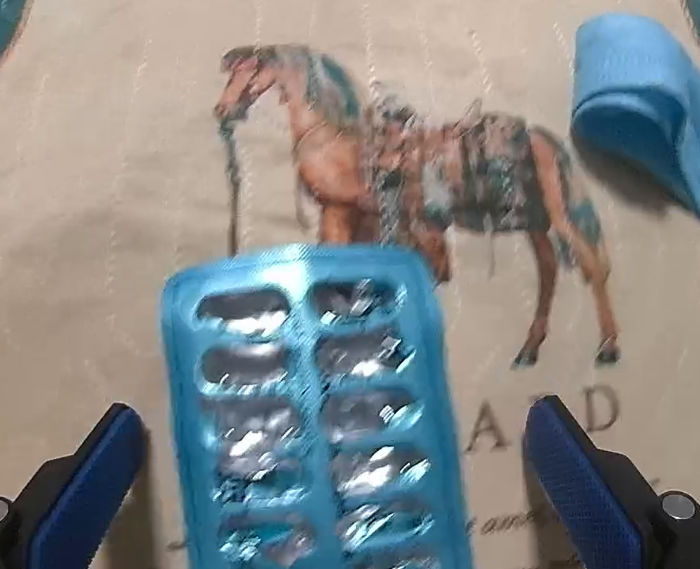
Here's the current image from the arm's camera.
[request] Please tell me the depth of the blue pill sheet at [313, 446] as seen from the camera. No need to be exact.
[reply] Approximately 0.10 m.
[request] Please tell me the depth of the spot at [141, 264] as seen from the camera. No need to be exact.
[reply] Approximately 0.12 m.
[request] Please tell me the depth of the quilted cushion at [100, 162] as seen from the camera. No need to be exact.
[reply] Approximately 0.13 m.
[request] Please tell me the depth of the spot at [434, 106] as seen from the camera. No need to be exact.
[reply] Approximately 0.14 m.
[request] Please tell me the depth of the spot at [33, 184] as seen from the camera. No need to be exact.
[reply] Approximately 0.12 m.
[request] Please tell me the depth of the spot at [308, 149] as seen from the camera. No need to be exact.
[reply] Approximately 0.14 m.
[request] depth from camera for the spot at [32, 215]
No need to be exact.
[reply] Approximately 0.12 m.
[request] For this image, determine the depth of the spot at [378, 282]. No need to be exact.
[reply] Approximately 0.11 m.
